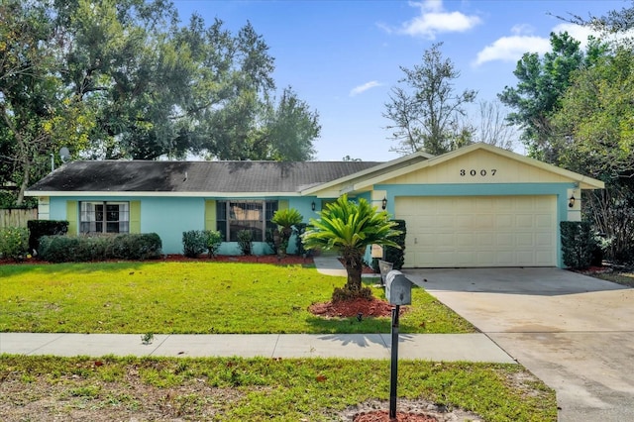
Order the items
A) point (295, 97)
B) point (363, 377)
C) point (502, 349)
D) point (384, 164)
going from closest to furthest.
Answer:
1. point (363, 377)
2. point (502, 349)
3. point (384, 164)
4. point (295, 97)

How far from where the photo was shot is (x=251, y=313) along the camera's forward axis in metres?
8.02

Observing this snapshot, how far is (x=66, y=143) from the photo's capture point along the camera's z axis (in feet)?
72.7

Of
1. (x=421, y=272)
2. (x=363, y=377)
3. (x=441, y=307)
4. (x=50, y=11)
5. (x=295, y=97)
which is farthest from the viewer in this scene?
(x=295, y=97)

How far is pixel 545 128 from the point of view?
2453 cm

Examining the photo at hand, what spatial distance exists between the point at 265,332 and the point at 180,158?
2565 cm

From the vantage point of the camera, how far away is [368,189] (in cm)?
1368

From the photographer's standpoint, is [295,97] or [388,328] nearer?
[388,328]

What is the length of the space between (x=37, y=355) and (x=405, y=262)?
10.0 meters

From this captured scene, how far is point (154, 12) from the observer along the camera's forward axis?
31.2m

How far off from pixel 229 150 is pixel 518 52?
19.3 meters

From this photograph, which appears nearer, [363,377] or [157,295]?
[363,377]

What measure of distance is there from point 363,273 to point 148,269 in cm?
620

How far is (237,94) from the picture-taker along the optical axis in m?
32.8

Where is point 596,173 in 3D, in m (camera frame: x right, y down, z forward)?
(10.34, -1.37, 17.02)

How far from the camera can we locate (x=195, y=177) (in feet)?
62.5

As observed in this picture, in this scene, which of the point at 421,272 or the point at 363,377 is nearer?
the point at 363,377

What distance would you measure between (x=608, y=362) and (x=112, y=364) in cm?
601

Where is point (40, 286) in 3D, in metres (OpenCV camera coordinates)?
(-6.30, 1.72, 10.48)

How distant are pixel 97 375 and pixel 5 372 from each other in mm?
1083

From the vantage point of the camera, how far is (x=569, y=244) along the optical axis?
13.3 meters

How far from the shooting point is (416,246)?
13.7 m

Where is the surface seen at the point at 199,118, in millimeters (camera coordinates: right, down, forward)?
(-7672, -6054, 30109)
